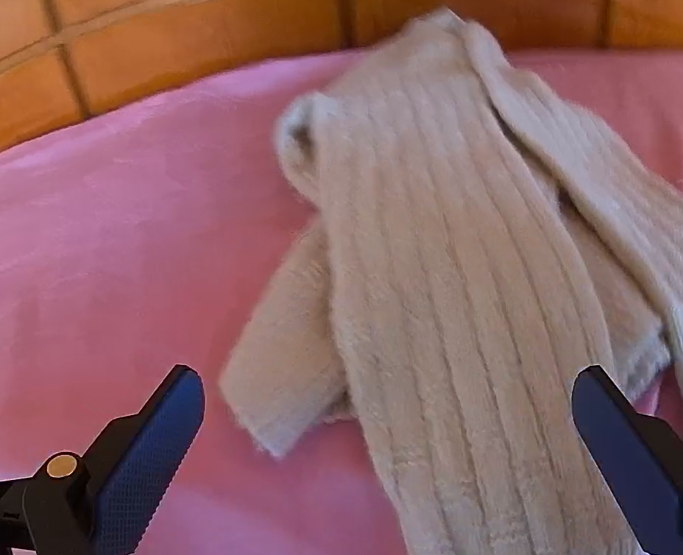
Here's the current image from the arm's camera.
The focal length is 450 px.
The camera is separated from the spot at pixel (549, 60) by 0.408 m.
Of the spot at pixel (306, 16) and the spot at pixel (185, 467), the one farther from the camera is the spot at pixel (306, 16).
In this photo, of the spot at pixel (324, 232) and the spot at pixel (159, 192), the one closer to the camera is the spot at pixel (324, 232).
